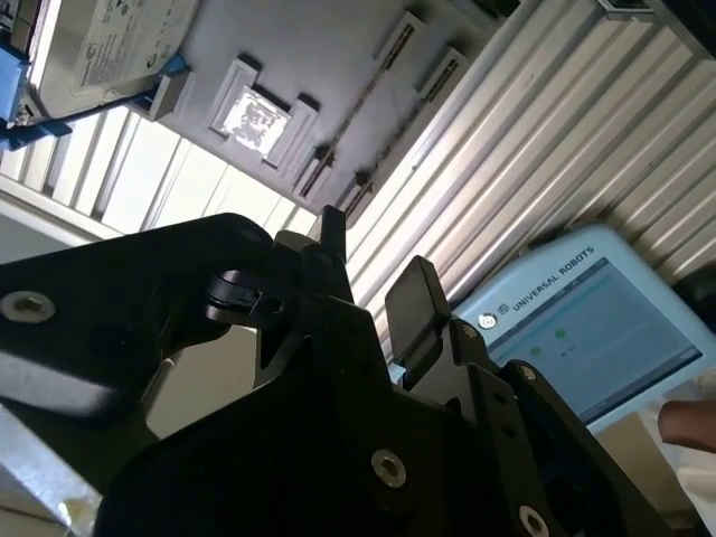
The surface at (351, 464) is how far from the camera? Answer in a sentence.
The camera is separated from the surface at (351, 464) by 2.4 in.
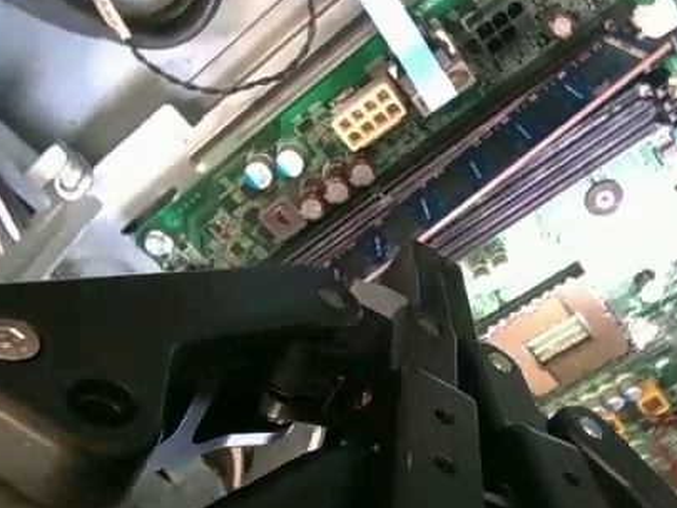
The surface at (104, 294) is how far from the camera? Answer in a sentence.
The camera is separated from the surface at (104, 294) by 3.4 in.
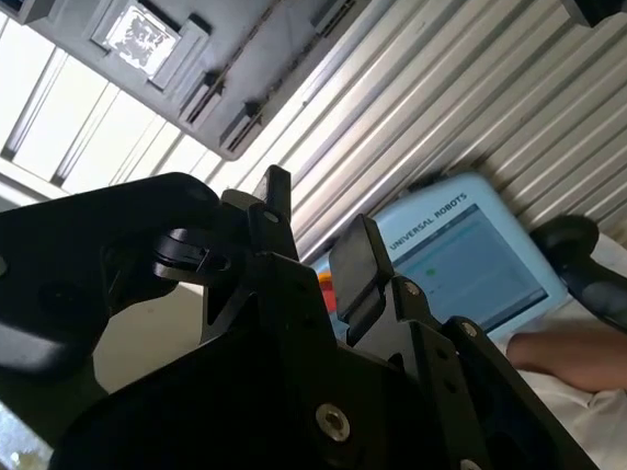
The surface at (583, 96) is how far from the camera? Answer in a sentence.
The camera is separated from the surface at (583, 96) by 14.4 in.
